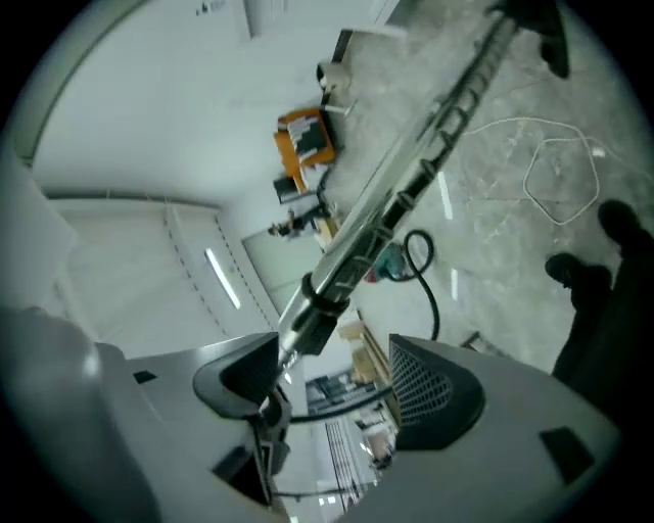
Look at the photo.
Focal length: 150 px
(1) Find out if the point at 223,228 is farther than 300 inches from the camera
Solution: no
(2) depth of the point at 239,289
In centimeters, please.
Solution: The camera is 363.8 centimeters from the point at 239,289.
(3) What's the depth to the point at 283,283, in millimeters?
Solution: Looks like 4649 millimeters.
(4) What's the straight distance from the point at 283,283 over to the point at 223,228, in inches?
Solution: 94.6 inches
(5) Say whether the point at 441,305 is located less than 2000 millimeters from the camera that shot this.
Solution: yes
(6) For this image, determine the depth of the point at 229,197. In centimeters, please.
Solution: Estimated at 329.2 centimeters.
